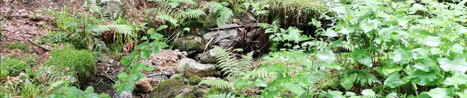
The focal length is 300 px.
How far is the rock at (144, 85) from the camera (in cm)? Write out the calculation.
Edges: (134, 86), (152, 86)
True size ~ 22.3 cm
Apparent size = 152 - 134 = 18 px
Depth = focal length * true size / apparent size = 300 * 22.3 / 18 = 371.7 cm
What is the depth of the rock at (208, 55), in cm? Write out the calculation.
Edges: (199, 58), (217, 58)
True size ~ 27.3 cm
Apparent size = 217 - 199 = 18 px
Depth = focal length * true size / apparent size = 300 * 27.3 / 18 = 455.0 cm
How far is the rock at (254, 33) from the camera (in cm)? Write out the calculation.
Edges: (246, 36), (261, 31)
True size ~ 26.9 cm
Apparent size = sqrt((261 - 246)**2 + (36 - 31)**2) = 16 px
Depth = focal length * true size / apparent size = 300 * 26.9 / 16 = 504.4 cm
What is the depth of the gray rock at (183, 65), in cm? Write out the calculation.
Edges: (175, 73), (194, 59)
True size ~ 33.8 cm
Apparent size = sqrt((194 - 175)**2 + (73 - 59)**2) = 24 px
Depth = focal length * true size / apparent size = 300 * 33.8 / 24 = 422.5 cm
